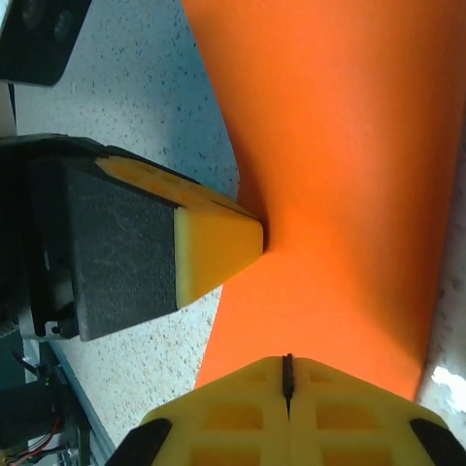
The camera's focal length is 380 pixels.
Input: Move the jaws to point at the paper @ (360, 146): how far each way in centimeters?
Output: Right by 2.0 cm / up by 4.8 cm.
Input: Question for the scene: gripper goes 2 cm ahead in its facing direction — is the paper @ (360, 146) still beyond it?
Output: Yes.
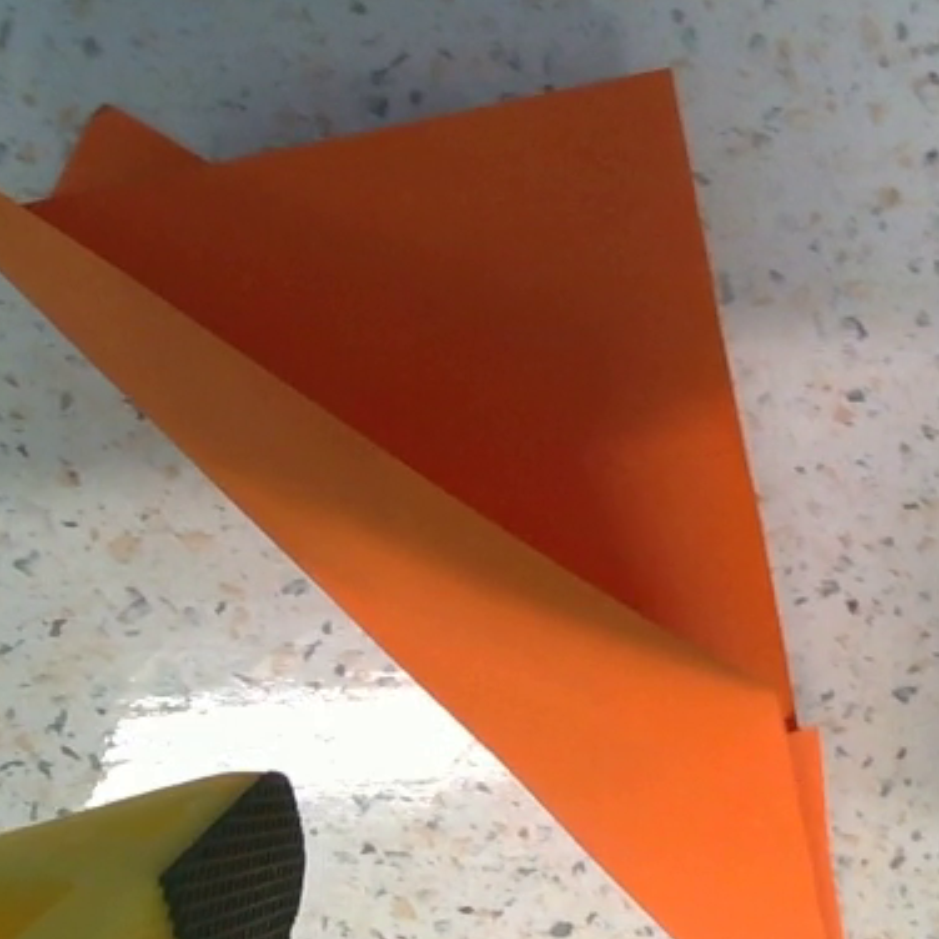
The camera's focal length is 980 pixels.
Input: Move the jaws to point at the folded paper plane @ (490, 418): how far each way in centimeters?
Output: Left by 1.9 cm / up by 1.9 cm.
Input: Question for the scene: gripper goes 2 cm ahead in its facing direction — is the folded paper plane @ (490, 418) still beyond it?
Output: Yes.
